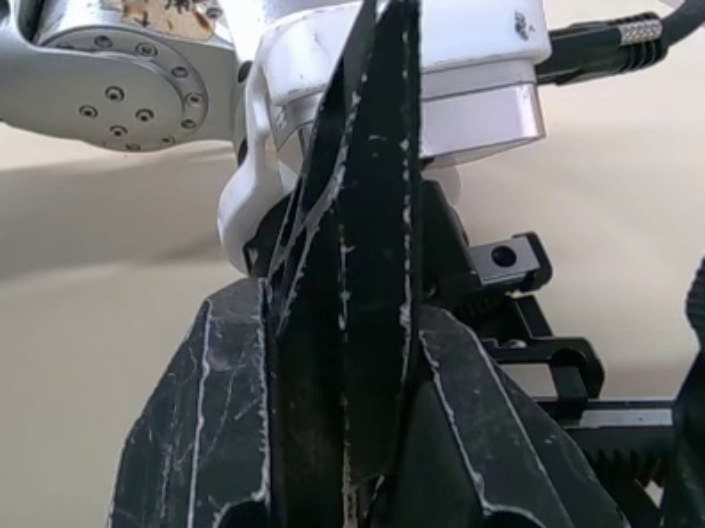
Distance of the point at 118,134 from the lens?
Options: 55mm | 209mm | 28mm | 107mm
209mm
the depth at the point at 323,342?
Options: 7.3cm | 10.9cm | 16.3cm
7.3cm
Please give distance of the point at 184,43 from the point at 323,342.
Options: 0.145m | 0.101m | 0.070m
0.145m
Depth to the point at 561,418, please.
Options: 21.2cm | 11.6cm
11.6cm
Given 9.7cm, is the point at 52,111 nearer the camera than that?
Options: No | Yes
No
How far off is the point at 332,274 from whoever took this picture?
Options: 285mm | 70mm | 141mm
70mm
